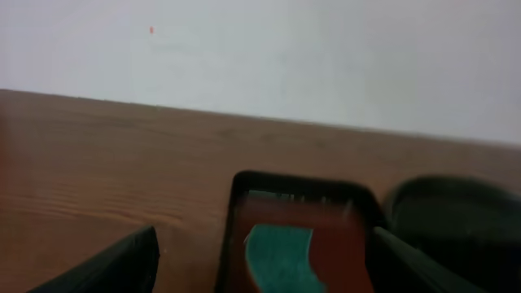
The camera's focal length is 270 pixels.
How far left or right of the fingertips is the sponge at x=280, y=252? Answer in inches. right: 0.8in
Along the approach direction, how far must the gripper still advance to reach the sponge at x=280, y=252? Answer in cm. 13.9cm
